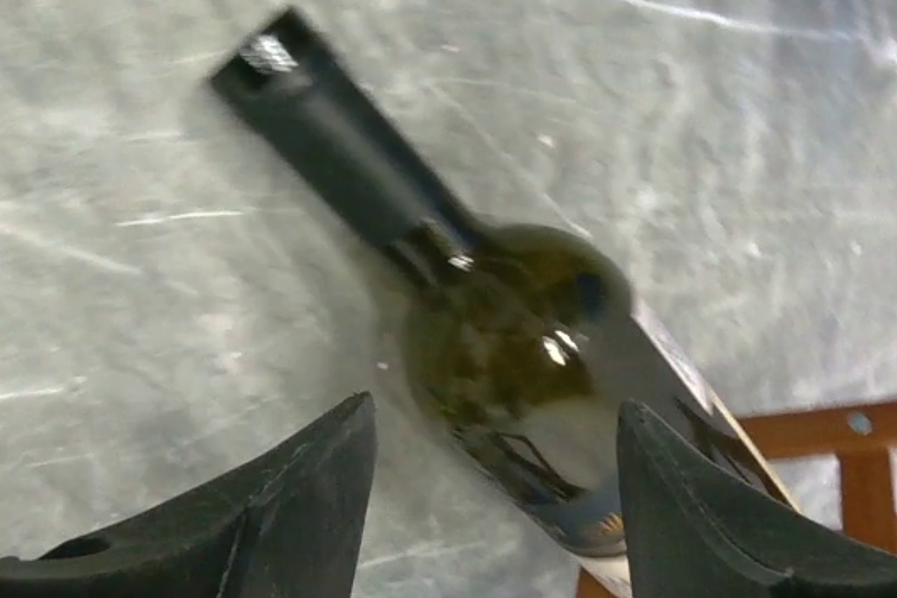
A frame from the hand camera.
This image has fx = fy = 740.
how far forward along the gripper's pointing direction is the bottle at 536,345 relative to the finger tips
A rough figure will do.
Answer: approximately 4 cm
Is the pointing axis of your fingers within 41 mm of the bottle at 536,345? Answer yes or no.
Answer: yes
